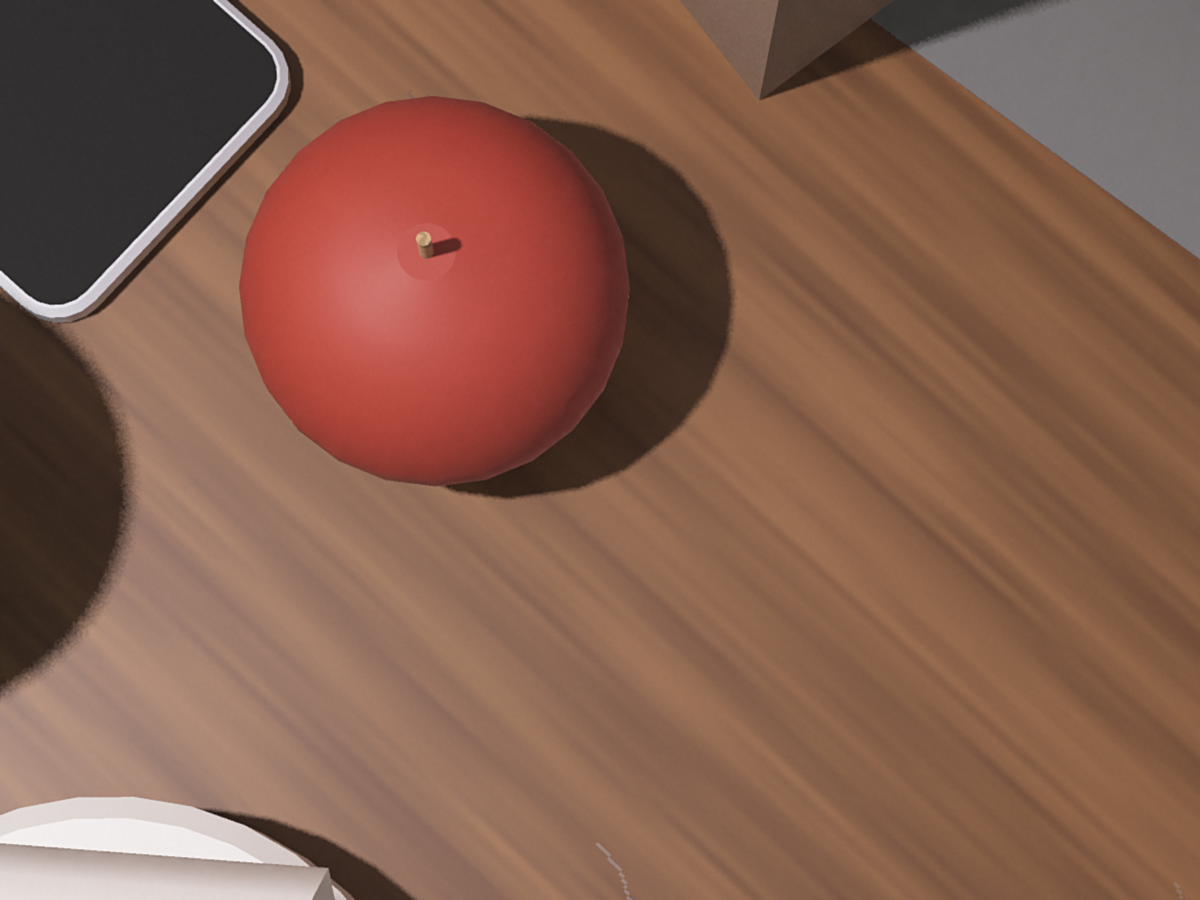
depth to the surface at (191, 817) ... 578 mm
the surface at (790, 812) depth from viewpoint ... 611 mm
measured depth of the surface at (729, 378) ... 625 mm
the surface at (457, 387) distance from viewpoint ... 564 mm
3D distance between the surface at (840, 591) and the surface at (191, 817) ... 131 mm
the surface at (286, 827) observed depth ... 611 mm
